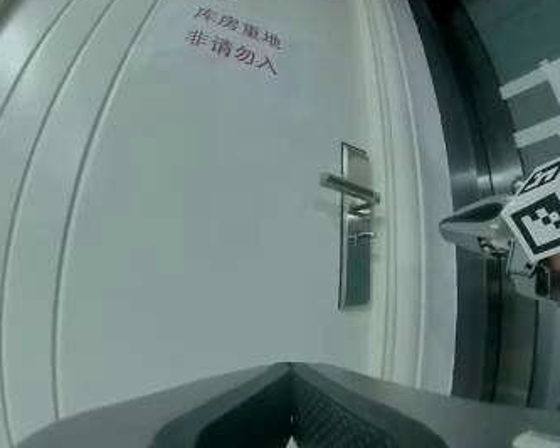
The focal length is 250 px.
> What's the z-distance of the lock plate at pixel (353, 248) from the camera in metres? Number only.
0.467
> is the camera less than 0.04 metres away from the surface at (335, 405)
Nope.
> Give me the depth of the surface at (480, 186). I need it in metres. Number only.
0.577
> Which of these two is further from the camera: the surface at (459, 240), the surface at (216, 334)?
surface at (216, 334)
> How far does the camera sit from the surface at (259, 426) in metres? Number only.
0.076
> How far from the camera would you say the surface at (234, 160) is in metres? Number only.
0.406
